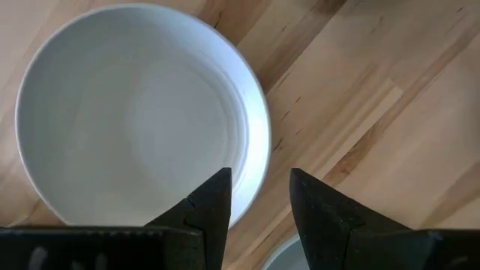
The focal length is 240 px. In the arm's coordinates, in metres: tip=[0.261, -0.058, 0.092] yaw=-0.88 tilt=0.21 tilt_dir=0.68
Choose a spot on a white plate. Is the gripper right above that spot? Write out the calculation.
White plate: pixel (142, 113)
Where the gripper would land: (254, 145)
Offset right in the picture ≈ -0.095 m
Offset up in the picture ≈ 0.025 m
Picture right, in the arm's axes = (cos(yaw), sin(yaw)) = (cos(-0.88), sin(-0.88)) = (0.637, -0.771)
Picture up, in the arm's axes = (-sin(yaw), cos(yaw)) = (0.771, 0.637)
Move = offset right · picture right + offset up · picture up = -0.095 · (0.637, -0.771) + 0.025 · (0.771, 0.637) = (-0.041, 0.089) m
Target = tip + move = (0.261, -0.058) + (-0.041, 0.089) = (0.220, 0.031) m
Length of the move = √((-0.041)² + 0.089²) = 0.098 m
Lined up (within 0.02 m)? 0.098 ≥ 0.02, so no
